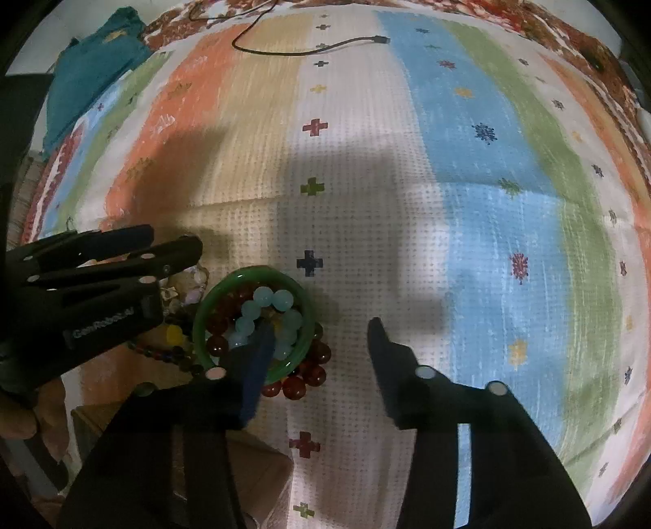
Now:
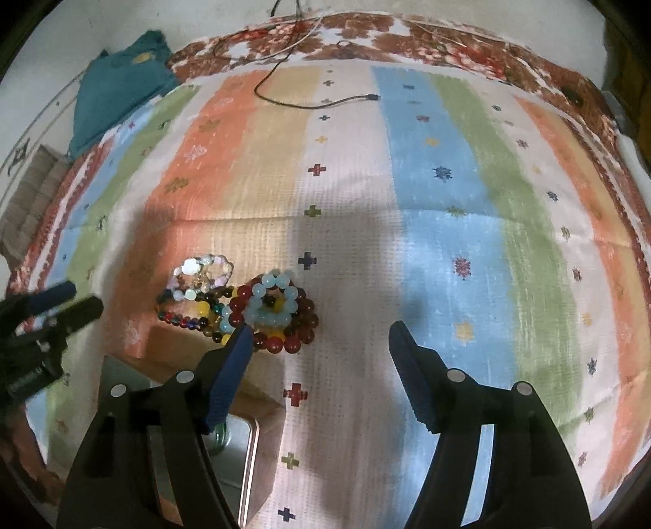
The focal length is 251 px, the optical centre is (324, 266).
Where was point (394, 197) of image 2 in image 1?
[427, 164]
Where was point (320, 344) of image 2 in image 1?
[334, 384]
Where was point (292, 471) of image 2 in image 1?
[307, 519]
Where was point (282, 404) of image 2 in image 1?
[288, 455]
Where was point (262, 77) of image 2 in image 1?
[242, 30]
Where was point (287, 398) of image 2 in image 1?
[294, 448]
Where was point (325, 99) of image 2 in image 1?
[320, 44]
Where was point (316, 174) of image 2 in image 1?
[315, 133]
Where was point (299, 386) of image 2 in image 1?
[308, 435]
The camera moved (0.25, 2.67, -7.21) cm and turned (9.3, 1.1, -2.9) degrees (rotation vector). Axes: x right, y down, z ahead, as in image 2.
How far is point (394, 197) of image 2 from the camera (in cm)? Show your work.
Match in image 1: (427, 164)
Lens distortion: too large to triangulate
Depth by eye: about 23.6 cm
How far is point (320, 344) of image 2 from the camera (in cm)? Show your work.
Match in image 1: (334, 384)
Lens distortion: too large to triangulate
Depth by eye: about 19.0 cm
